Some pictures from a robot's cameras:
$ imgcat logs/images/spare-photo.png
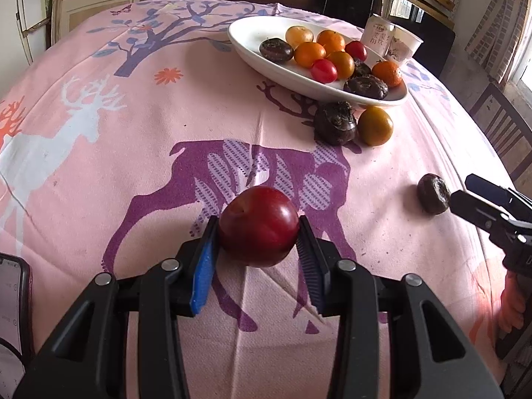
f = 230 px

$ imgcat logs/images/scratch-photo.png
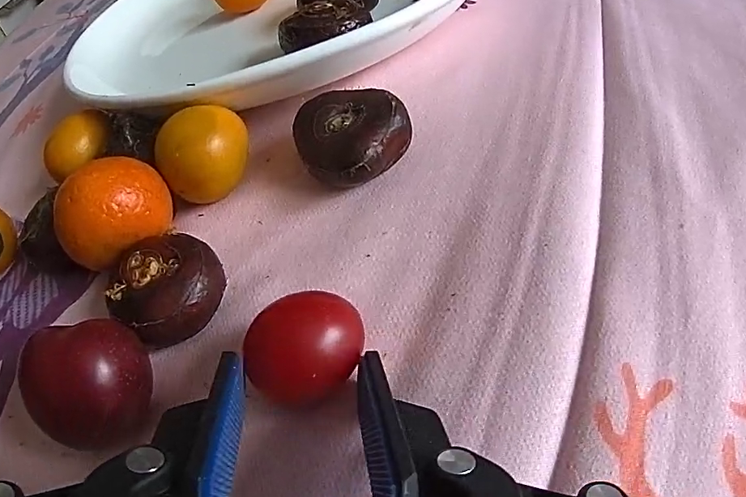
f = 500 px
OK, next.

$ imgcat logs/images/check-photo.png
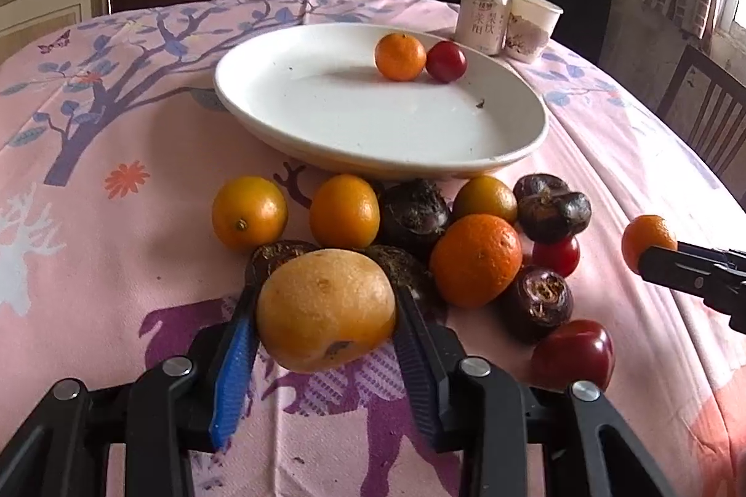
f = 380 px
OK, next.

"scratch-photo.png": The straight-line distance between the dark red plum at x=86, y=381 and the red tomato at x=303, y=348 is 6.0 centimetres.
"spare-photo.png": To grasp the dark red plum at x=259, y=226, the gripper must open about 4.0 centimetres.
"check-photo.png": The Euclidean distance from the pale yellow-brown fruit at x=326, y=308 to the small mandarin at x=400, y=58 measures 26.3 centimetres.
